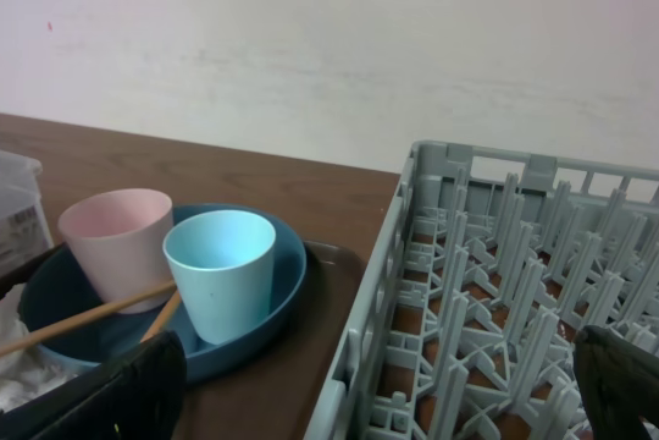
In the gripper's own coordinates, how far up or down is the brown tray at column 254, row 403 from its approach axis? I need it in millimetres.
154 mm down

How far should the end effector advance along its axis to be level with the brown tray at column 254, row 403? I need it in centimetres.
Approximately 11.9 cm

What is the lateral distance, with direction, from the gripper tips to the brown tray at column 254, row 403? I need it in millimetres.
80 mm to the left

